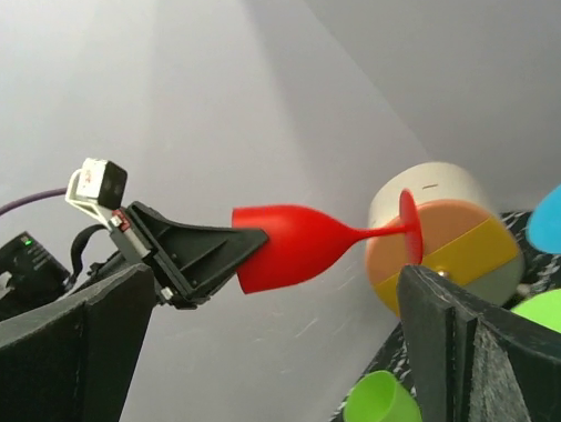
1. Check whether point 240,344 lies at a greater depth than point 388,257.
Yes.
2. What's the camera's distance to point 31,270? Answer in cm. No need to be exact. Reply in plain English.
Estimated at 35 centimetres.
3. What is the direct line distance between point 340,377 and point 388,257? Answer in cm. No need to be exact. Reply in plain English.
They're about 33 centimetres apart.
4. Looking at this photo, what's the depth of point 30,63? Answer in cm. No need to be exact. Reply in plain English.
Roughly 71 centimetres from the viewpoint.
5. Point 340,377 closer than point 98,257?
No.
